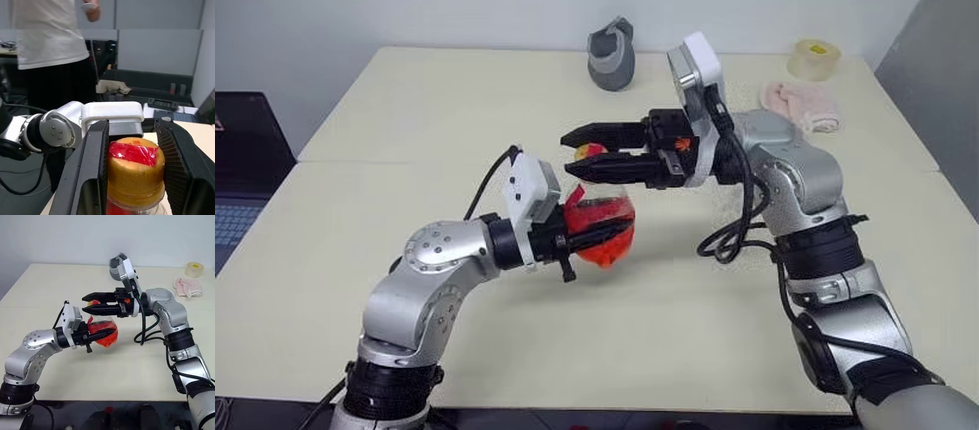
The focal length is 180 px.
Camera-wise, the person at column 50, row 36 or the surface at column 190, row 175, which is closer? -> surface at column 190, row 175
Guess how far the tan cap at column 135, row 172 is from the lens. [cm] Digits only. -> 7.6
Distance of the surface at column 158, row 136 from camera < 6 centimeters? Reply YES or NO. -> NO
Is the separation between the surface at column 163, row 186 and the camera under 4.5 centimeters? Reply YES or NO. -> NO
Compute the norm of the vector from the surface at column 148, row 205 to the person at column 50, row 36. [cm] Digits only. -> 90.4
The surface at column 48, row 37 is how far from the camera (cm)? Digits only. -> 84.3
